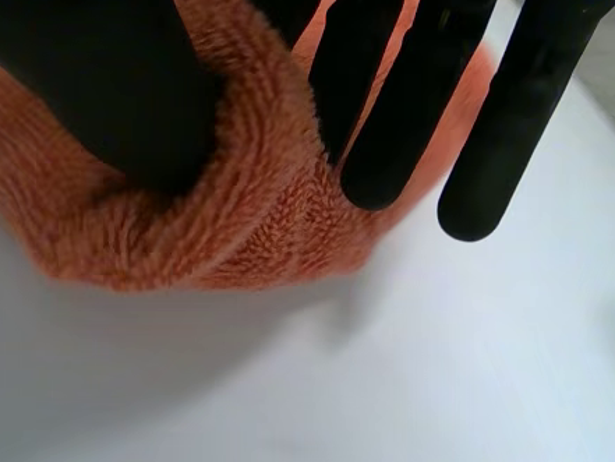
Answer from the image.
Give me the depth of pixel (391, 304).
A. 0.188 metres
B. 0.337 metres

A

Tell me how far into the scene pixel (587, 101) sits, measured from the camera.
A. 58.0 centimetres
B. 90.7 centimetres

A

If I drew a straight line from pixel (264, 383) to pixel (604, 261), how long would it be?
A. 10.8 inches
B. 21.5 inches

A

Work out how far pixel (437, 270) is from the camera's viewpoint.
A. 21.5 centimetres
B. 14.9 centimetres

A

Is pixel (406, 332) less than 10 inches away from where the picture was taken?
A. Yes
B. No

A

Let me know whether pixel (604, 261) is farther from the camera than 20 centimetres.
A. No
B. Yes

B

